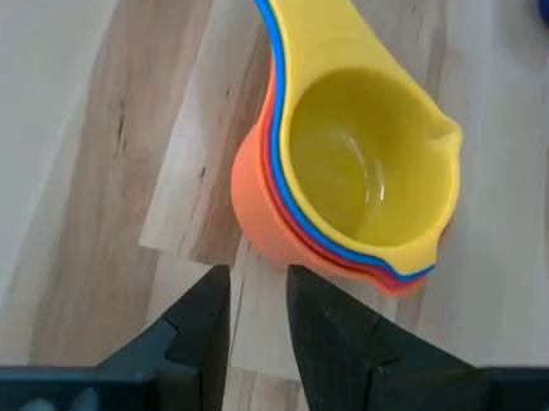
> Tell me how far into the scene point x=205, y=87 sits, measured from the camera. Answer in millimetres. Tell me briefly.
Point x=205, y=87 is at a depth of 200 mm.
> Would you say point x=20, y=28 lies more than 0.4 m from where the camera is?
No.
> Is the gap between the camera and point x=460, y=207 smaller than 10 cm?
No.
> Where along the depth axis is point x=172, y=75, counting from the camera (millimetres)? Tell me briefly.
Relative to the camera, point x=172, y=75 sits at a depth of 195 mm.
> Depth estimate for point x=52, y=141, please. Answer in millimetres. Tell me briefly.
Along the camera's viewing axis, point x=52, y=141 is 167 mm out.
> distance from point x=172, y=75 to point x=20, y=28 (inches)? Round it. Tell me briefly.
Point x=172, y=75 and point x=20, y=28 sit about 3 in from each other.
